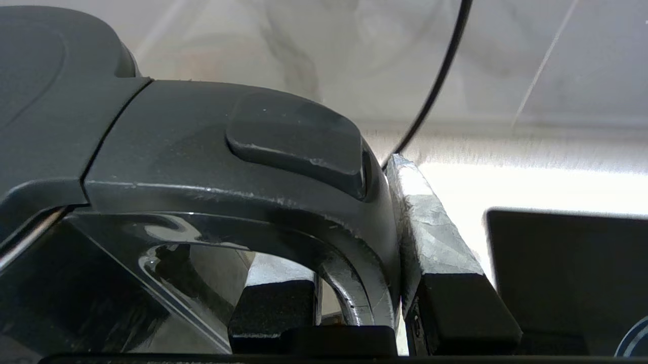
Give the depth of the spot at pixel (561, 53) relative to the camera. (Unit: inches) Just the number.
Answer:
10
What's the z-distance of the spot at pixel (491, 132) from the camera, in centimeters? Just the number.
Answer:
33
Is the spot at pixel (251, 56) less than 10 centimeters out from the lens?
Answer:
no
